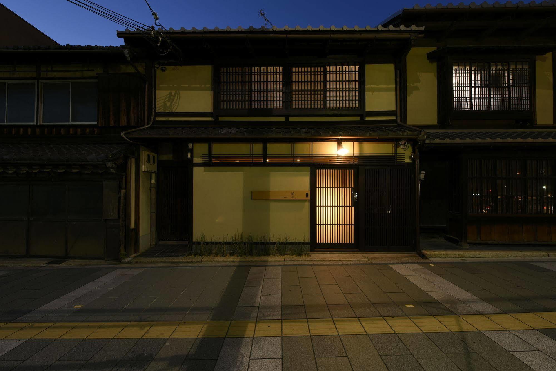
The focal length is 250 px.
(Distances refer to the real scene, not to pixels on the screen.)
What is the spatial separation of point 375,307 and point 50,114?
11754 mm

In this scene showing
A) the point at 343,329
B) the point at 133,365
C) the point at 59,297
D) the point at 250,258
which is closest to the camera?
the point at 133,365

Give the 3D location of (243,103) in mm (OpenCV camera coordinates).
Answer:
(-1198, -2841, 8805)

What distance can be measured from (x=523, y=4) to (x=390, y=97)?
520 centimetres

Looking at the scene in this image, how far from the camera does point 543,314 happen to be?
4.44m

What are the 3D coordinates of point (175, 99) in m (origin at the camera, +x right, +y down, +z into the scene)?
(-3.57, -3.00, 8.80)

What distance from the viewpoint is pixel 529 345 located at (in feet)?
11.7

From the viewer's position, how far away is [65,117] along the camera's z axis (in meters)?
8.93

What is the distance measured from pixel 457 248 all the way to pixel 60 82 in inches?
580

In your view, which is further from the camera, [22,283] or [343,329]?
[22,283]

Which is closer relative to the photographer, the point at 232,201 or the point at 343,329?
the point at 343,329

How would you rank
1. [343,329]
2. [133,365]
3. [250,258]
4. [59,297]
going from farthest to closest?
[250,258]
[59,297]
[343,329]
[133,365]

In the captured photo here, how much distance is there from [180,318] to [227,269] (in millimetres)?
2476

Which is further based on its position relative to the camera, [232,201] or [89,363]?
[232,201]

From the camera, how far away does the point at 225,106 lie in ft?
28.9

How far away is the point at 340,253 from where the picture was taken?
811 cm

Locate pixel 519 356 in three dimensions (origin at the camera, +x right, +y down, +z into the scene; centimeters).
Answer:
(319, 225, 334)

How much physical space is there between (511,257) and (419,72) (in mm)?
6818

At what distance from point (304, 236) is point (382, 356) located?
16.1 feet

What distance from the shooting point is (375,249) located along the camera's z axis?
813 cm

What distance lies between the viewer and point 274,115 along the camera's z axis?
8.70 meters

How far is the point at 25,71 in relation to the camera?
8.89 m

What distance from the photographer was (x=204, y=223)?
8.25 metres
